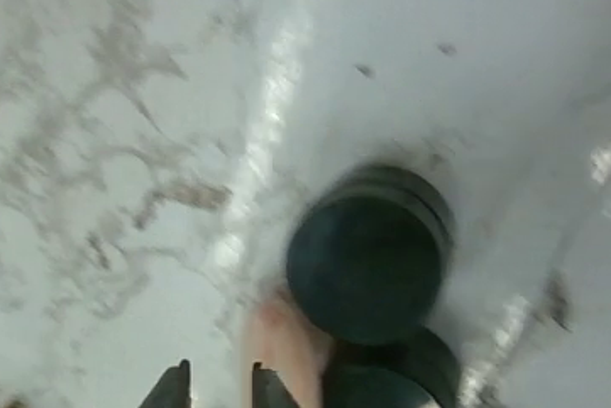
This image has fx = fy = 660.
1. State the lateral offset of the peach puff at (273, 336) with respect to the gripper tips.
The lateral move that lines the hand up with the peach puff at (273, 336) is 1.6 centimetres right.
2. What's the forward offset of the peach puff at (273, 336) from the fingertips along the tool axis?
In the pointing direction, the distance still to close between the jaws and the peach puff at (273, 336) is 4.4 centimetres.
